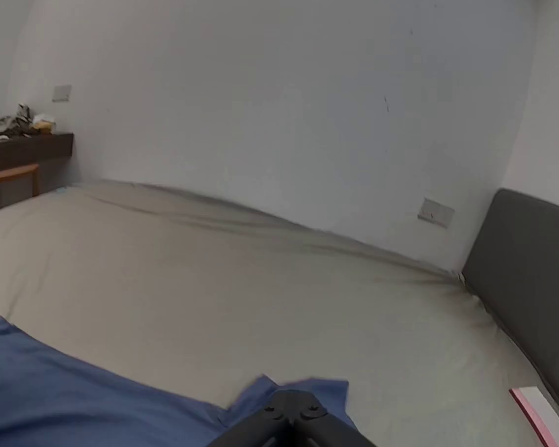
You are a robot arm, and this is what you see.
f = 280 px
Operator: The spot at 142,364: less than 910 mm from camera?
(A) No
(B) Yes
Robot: (B) Yes
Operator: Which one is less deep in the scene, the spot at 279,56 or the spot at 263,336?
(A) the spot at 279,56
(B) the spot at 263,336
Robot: (B) the spot at 263,336
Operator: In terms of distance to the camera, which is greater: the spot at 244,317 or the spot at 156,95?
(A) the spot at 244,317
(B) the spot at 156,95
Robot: (B) the spot at 156,95
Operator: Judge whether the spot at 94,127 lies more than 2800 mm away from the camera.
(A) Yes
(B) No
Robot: (B) No
